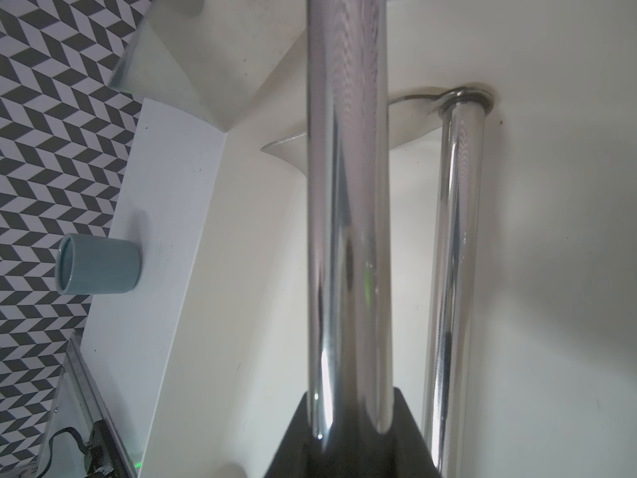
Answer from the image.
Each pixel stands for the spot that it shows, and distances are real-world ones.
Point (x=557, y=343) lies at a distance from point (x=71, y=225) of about 27 inches.
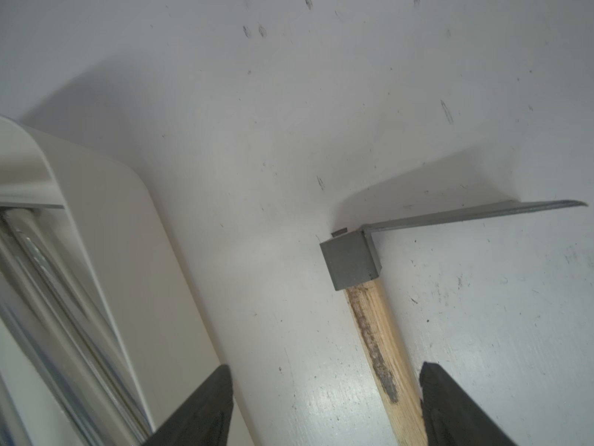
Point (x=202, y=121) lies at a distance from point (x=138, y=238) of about 4 inches.
